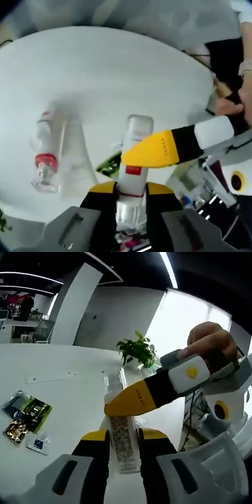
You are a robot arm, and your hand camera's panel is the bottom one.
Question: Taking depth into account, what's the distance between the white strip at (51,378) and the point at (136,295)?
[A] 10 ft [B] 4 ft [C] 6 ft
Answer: A

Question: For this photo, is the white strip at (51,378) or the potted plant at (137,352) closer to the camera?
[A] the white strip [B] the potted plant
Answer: A

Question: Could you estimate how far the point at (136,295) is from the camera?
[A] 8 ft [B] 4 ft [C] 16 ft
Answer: A

